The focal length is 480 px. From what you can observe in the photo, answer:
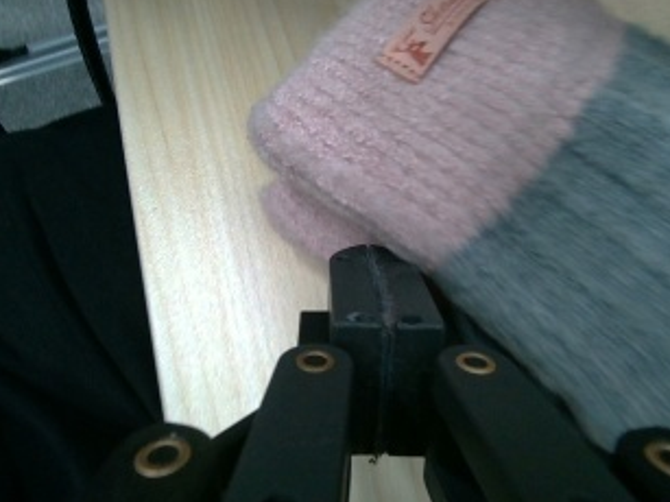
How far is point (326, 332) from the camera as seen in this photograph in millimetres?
81

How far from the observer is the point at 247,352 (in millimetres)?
119

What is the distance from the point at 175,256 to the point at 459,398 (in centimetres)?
9.4

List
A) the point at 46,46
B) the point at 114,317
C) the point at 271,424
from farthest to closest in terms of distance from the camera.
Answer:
the point at 46,46
the point at 114,317
the point at 271,424

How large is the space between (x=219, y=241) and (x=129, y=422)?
0.117 meters

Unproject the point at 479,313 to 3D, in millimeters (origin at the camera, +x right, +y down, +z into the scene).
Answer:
(26, 11, 85)

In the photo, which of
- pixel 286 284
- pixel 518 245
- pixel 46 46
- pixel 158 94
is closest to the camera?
pixel 518 245

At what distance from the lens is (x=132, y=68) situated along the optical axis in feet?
0.515

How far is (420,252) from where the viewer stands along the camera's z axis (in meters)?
0.092

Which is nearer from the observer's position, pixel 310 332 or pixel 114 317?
pixel 310 332

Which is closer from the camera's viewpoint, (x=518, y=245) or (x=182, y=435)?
(x=182, y=435)

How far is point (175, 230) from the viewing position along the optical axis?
133 mm

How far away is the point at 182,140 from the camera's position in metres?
0.144

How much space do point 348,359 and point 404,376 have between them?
0.47 inches

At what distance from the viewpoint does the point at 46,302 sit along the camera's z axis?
21.4cm

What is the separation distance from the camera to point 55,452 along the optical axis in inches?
7.54

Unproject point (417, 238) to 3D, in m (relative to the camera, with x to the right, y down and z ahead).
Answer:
(0.016, -0.002, 0.095)

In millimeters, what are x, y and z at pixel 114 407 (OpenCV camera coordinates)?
(-95, 67, 201)

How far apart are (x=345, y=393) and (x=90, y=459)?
18.1 cm

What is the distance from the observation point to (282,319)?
0.121m

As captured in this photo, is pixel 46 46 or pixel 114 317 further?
pixel 46 46

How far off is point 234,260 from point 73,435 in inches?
5.16

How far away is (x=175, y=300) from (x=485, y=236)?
0.262ft
